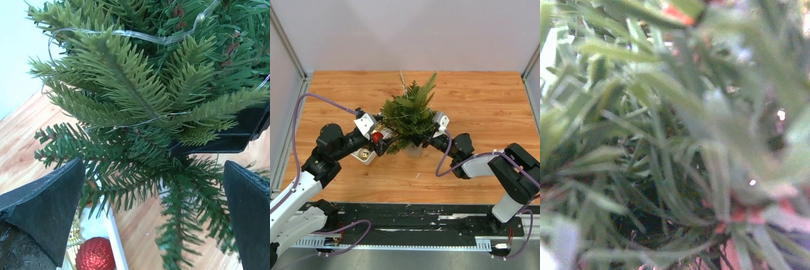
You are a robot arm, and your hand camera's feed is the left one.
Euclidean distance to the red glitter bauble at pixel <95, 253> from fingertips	238 millimeters
